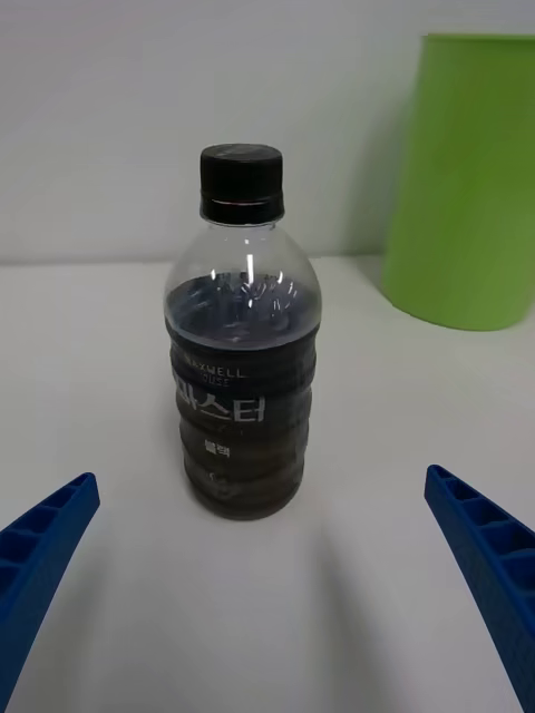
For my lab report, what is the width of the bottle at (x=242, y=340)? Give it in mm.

About 62 millimetres.

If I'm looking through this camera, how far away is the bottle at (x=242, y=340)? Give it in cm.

About 17 centimetres.

